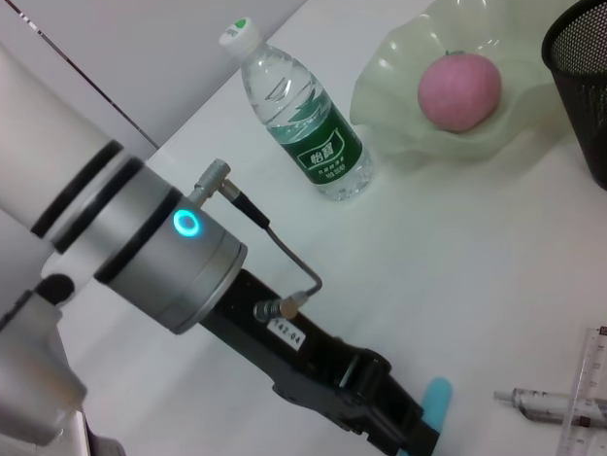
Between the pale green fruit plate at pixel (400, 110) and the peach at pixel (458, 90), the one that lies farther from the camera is the pale green fruit plate.
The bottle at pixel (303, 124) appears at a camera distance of 19.1 inches.
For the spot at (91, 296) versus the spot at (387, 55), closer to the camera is the spot at (387, 55).
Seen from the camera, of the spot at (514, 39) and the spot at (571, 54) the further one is the spot at (514, 39).
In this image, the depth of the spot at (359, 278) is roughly 18.4 inches.
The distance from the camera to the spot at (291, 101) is 18.7 inches.
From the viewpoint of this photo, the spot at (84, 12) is 32.3 inches away.
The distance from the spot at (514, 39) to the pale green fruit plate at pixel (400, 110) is 4.7 inches.
